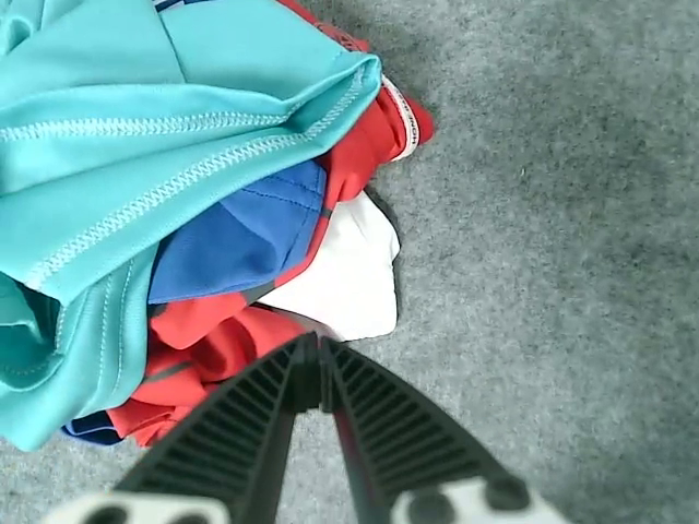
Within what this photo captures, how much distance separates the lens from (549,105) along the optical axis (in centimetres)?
24.5

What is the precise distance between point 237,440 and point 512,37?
23.4cm

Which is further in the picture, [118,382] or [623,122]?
[623,122]

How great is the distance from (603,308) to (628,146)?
0.263 feet

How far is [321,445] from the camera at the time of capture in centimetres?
27.5

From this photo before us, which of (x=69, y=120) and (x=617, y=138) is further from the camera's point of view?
(x=617, y=138)

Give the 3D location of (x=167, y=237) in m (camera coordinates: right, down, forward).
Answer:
(-0.072, -0.010, 0.197)

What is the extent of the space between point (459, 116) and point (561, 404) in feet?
0.515

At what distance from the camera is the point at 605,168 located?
243mm

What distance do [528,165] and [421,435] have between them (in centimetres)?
19.3

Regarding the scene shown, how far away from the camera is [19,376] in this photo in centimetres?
18.2

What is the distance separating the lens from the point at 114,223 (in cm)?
16.2

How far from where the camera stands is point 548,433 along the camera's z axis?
0.842 ft

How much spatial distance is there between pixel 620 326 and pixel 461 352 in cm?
7.9

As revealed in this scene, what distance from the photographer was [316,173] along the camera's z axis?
0.606 feet

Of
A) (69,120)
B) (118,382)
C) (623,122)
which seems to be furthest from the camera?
(623,122)

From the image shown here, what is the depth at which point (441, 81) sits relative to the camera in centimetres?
25.1

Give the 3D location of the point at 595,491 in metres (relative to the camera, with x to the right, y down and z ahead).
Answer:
(0.128, 0.118, 0.255)

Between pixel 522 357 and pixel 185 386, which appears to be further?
pixel 522 357

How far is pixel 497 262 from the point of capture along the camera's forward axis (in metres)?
0.254

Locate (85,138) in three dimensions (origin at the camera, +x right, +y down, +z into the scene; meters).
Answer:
(-0.092, -0.044, 0.173)

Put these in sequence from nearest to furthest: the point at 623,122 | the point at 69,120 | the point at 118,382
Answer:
the point at 69,120 → the point at 118,382 → the point at 623,122

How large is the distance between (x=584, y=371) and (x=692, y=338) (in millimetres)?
53
